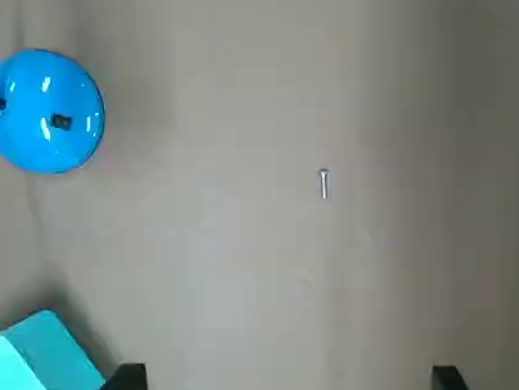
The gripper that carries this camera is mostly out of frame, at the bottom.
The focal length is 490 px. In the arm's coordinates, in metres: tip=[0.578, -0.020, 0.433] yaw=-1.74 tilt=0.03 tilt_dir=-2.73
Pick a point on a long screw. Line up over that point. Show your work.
Long screw: at (324, 182)
Spot straight below the gripper: (311, 203)
Error right in the picture: about 0.015 m
Error up in the picture: about 0.025 m
Picture right, in the arm's axes = (cos(yaw), sin(yaw)) = (cos(-1.74), sin(-1.74)) = (-0.168, -0.986)
Picture up, in the arm's axes = (-sin(yaw), cos(yaw)) = (0.986, -0.168)
Move = error right * picture right + error up * picture up = 0.015 * (-0.168, -0.986) + 0.025 * (0.986, -0.168) = (0.022, -0.019) m
Goal = tip + move = (0.578, -0.020) + (0.022, -0.019) = (0.600, -0.039) m
Length of the move = sqrt(0.022^2 + (-0.019)^2) = 0.029 m
Already lined up (within 0.02 m)? 0.029 >= 0.02, so no
